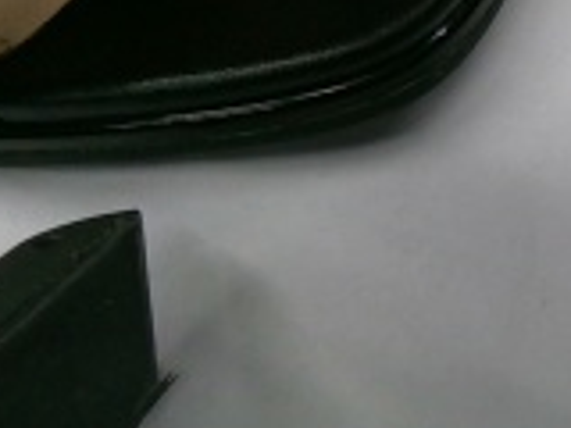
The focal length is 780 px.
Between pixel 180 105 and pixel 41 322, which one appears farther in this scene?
pixel 180 105

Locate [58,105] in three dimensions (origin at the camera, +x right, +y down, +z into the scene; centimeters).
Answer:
(-2.7, -1.4, 10.3)

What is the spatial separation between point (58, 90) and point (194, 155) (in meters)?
0.022

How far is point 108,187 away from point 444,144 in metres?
0.048

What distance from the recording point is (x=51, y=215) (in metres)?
0.117

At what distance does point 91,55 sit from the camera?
10.4cm

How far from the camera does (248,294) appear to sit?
0.351 ft

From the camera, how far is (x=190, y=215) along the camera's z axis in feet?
0.373

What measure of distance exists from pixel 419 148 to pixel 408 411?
38 mm

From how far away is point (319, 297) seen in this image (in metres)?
0.105

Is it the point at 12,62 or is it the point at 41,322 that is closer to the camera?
the point at 41,322

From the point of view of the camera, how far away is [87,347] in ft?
0.240

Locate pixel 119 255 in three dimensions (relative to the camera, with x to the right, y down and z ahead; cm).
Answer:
(-1.5, 0.4, 7.8)

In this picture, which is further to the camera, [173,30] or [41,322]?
[173,30]

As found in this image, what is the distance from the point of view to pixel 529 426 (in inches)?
3.65

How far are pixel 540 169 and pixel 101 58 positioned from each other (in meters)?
0.060

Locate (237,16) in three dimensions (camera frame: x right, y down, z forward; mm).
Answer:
(-6, -25, 102)

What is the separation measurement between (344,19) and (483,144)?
2.8 centimetres

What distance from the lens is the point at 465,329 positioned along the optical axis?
9.9 centimetres

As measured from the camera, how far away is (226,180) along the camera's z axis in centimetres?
11.5
